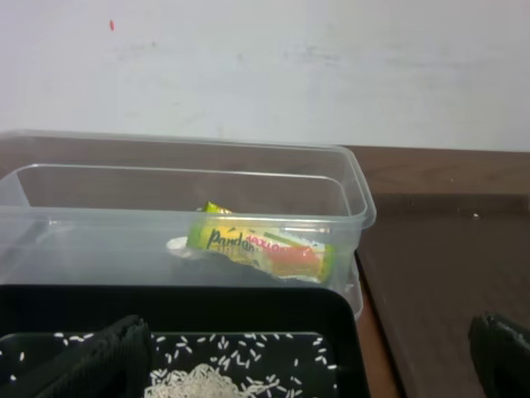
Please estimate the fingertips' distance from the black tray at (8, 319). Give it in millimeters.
roughly 273 millimeters

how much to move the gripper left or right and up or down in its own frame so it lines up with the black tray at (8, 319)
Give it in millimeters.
left: 213 millimeters, then down: 116 millimeters

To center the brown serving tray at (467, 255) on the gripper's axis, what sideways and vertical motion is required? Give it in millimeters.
right: 169 millimeters, then down: 147 millimeters

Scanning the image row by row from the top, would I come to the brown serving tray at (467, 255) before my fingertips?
yes

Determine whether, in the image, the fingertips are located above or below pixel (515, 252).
below

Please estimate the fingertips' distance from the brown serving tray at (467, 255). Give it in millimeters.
roughly 338 millimeters

